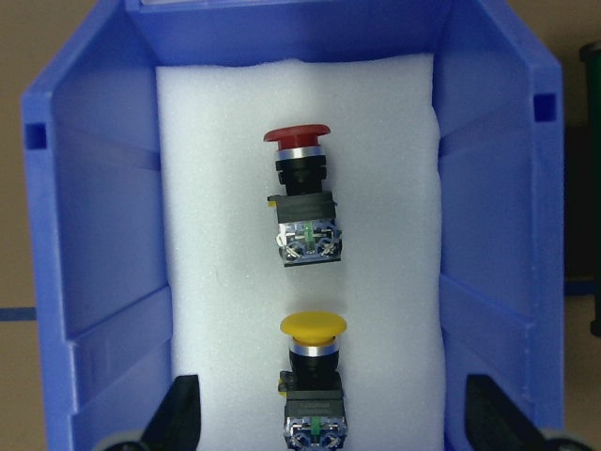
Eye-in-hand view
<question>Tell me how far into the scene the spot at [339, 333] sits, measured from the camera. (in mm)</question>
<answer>250</answer>
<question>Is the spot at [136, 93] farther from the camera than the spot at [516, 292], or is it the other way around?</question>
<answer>spot at [136, 93]</answer>
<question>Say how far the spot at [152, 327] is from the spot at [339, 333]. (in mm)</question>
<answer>106</answer>
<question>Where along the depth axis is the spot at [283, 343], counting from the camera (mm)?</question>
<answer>276</answer>
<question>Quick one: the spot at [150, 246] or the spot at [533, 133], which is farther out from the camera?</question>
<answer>spot at [150, 246]</answer>
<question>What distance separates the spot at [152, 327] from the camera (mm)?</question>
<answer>247</answer>
